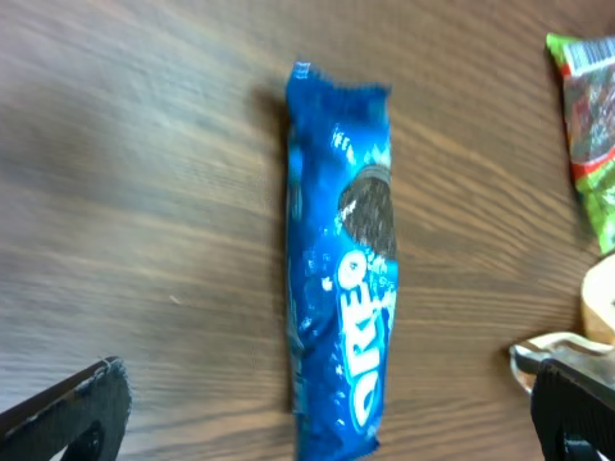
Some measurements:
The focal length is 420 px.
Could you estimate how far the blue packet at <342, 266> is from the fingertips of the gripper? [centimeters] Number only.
9

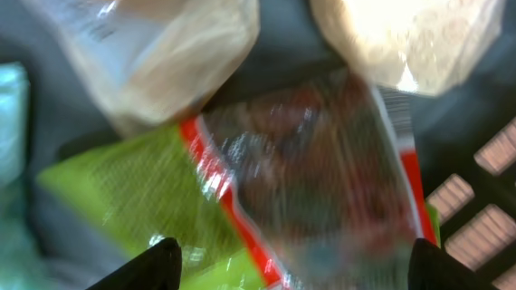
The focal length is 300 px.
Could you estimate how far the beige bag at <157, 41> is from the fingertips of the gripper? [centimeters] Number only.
9

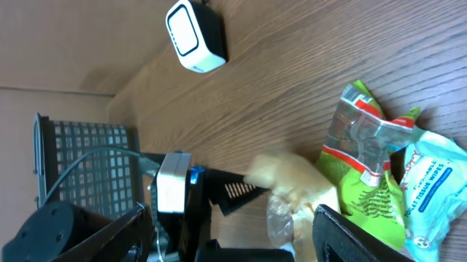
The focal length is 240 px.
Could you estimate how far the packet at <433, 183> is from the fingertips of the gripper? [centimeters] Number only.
23

